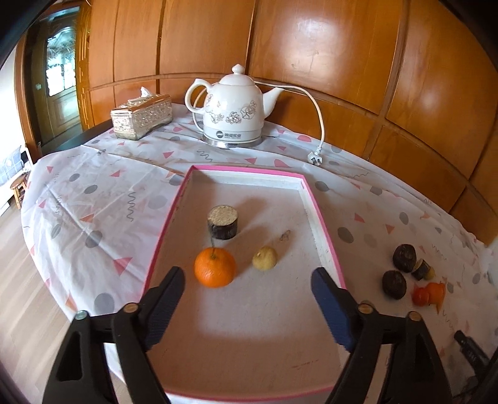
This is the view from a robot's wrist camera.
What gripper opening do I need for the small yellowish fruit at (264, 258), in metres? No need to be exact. 0.03
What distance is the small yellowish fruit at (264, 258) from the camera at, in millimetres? 192
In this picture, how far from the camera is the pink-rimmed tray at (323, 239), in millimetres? 219
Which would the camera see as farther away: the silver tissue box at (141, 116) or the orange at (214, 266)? silver tissue box
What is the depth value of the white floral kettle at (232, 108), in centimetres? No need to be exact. 36
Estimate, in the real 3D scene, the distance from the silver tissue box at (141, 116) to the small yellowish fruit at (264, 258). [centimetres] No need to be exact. 49
